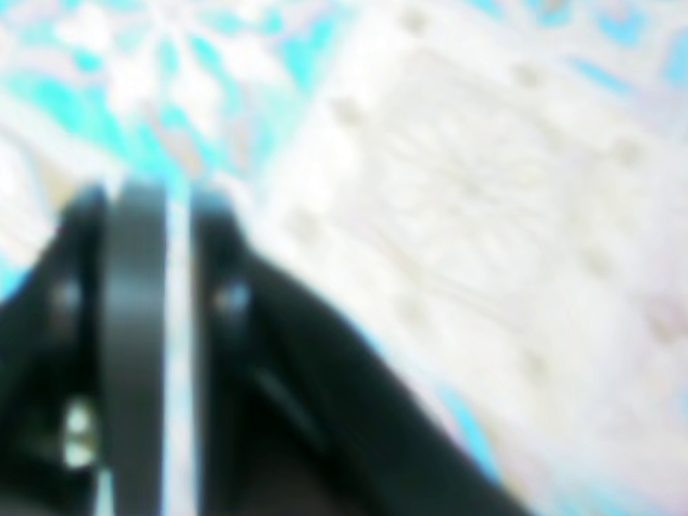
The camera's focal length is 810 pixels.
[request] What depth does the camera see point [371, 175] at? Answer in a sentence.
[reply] The distance from the camera to point [371, 175] is 213 millimeters.
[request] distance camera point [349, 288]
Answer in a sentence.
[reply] Along the camera's viewing axis, point [349, 288] is 206 millimeters out.
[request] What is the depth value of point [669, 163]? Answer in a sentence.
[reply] The scene depth at point [669, 163] is 242 millimeters.
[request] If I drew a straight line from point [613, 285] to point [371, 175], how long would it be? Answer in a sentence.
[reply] The direct distance between point [613, 285] and point [371, 175] works out to 69 millimeters.
